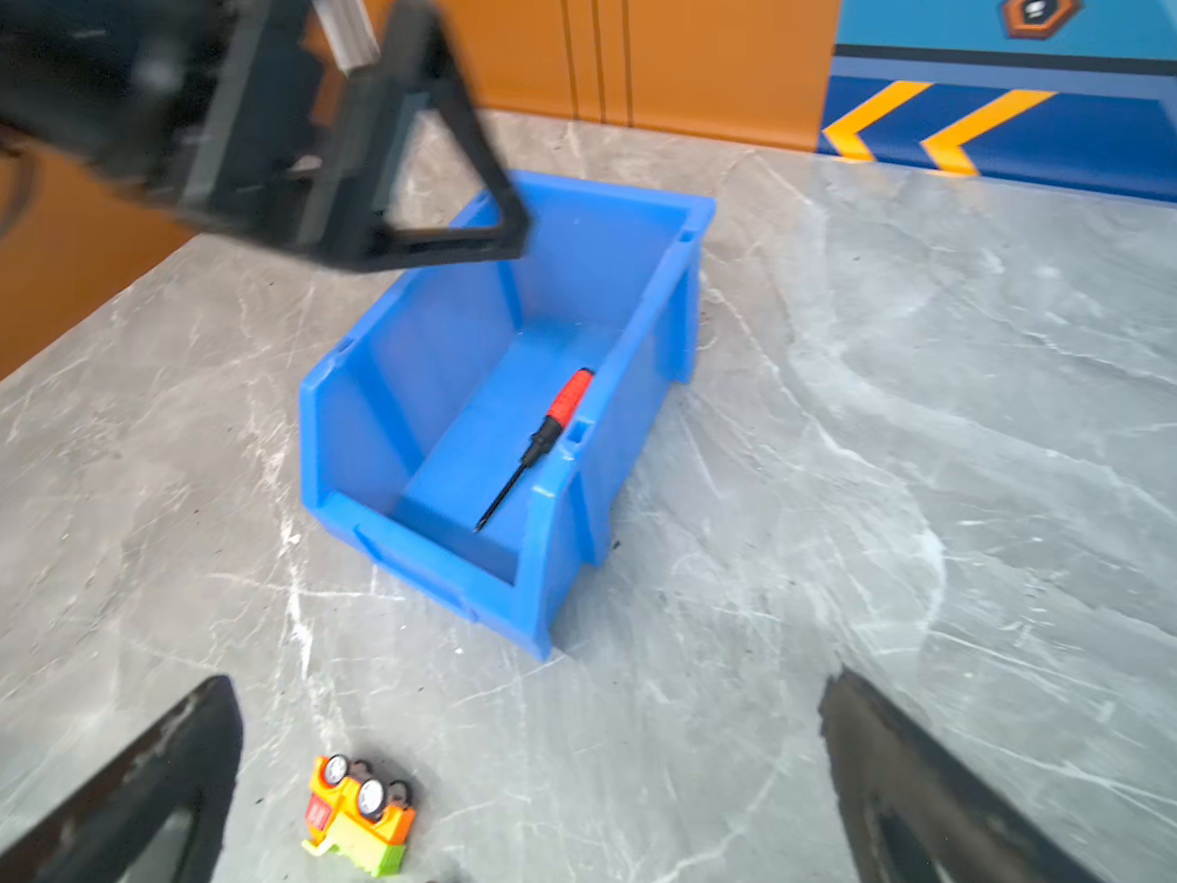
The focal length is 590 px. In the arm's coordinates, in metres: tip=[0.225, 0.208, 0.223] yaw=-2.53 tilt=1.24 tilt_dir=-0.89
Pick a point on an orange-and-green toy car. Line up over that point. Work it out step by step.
Orange-and-green toy car: pixel (361, 815)
Spot straight below the gripper: (626, 868)
Offset right in the image ≈ -0.109 m
Offset up in the image ≈ 0.017 m
Image right, in the arm's axes = (cos(yaw), sin(yaw)) = (cos(-2.53), sin(-2.53)) = (-0.819, -0.574)
Image up, in the arm's axes = (-sin(yaw), cos(yaw)) = (0.574, -0.819)
Move = offset right × image right + offset up × image up = -0.109 × (-0.819, -0.574) + 0.017 × (0.574, -0.819) = (0.099, 0.049) m
Goal = tip + move = (0.225, 0.208) + (0.099, 0.049) = (0.324, 0.257) m
Distance to move = √(0.099² + 0.049²) = 0.110 m
Already lined up (within 0.02 m)? 0.110 ≥ 0.02, so no
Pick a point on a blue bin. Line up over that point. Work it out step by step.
Blue bin: pixel (425, 400)
Spot straight below the gripper: (626, 868)
Offset right in the image ≈ -0.102 m
Offset up in the image ≈ 0.223 m
Image right, in the arm's axes = (cos(yaw), sin(yaw)) = (cos(-2.53), sin(-2.53)) = (-0.819, -0.574)
Image up, in the arm's axes = (-sin(yaw), cos(yaw)) = (0.574, -0.819)
Move = offset right × image right + offset up × image up = -0.102 × (-0.819, -0.574) + 0.223 × (0.574, -0.819) = (0.212, -0.124) m
Goal = tip + move = (0.225, 0.208) + (0.212, -0.124) = (0.437, 0.084) m
Distance to move = √(0.212² + (-0.124)²) = 0.246 m
Already lined up (within 0.02 m)? 0.246 ≥ 0.02, so no
